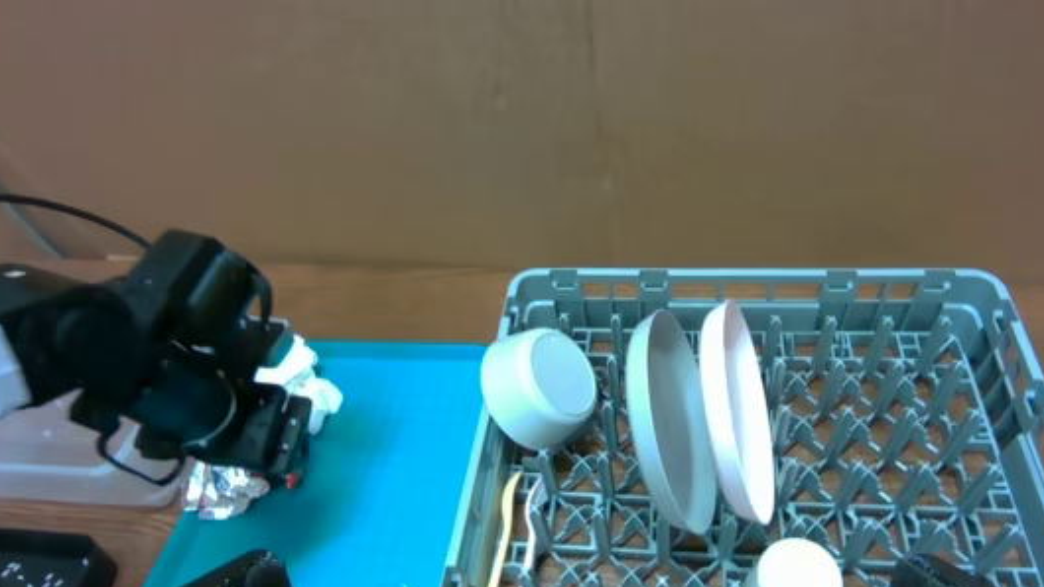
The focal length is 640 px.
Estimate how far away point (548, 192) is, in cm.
73.8
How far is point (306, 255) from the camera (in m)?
0.885
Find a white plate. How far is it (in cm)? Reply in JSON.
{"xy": [682, 501], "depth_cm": 49.1}
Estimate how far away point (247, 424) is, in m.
0.503
